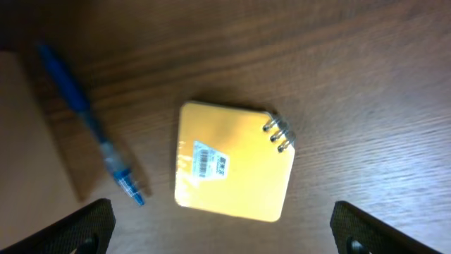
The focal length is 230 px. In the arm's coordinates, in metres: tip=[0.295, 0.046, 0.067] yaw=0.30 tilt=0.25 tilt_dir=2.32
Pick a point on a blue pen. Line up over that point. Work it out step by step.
Blue pen: at (118, 168)
Spot straight below the gripper: (234, 157)
Error right in the picture ≈ -0.092 m
Error up in the picture ≈ -0.017 m
Picture right, in the arm's axes = (cos(yaw), sin(yaw)) = (cos(0.30), sin(0.30)) = (0.955, 0.296)
Picture up, in the arm's axes = (-sin(yaw), cos(yaw)) = (-0.296, 0.955)
Move = error right × picture right + error up × picture up = -0.092 × (0.955, 0.296) + (-0.017) × (-0.296, 0.955) = (-0.083, -0.043) m
New position = tip + move = (0.295, 0.046) + (-0.083, -0.043) = (0.212, 0.003) m
Distance to move = √((-0.083)² + (-0.043)²) = 0.093 m
Lined up already (within 0.02 m)? 0.093 ≥ 0.02, so no
